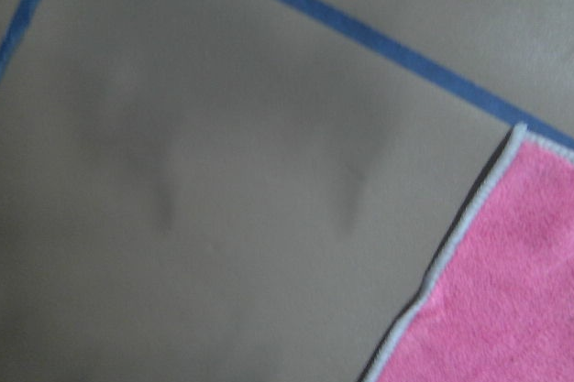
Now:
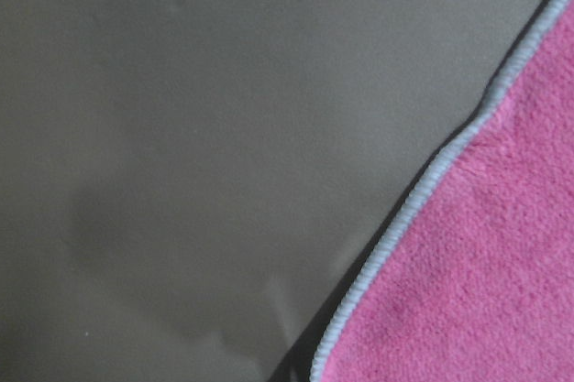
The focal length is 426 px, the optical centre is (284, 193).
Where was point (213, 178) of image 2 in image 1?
[253, 362]
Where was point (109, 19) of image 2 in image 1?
[174, 271]
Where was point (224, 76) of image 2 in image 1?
[253, 298]
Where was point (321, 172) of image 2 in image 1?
[324, 350]
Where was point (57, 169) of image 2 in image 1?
[151, 367]
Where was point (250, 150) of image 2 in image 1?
[276, 342]
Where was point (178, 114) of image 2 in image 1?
[226, 324]
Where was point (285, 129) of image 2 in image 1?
[297, 326]
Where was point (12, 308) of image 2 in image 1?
out of view
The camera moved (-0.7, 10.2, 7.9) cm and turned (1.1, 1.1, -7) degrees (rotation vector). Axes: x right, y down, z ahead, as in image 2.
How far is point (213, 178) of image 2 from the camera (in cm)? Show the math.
In image 1: (253, 362)
Lens distortion: small
Without the rotation = (253, 362) rotated by (-1.1, -1.1, 7) degrees = (223, 366)
Disparity in y = 366 − 178 = 188 px
Pixels from centre = 366 − 193 = 173 px
Depth = (focal length × move down − pixels from centre × move ahead) / disparity = (426 × 10.2 − 173 × 7.9) / 188 = (4345.2 − 1366.7) / 188 = 2978.5 / 188 = 15.8 cm
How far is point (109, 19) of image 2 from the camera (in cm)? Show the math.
In image 1: (174, 271)
Lens distortion: small
Without the rotation = (174, 271) rotated by (-1.1, -1.1, 7) degrees = (156, 265)
Disparity in y = 265 − 19 = 246 px
Pixels from centre = 265 − 193 = 72 px
Depth = (focal length × move down − pixels from centre × move ahead) / disparity = (426 × 10.2 − 72 × 7.9) / 246 = (4345.2 − 568.8) / 246 = 3776.4 / 246 = 15.4 cm
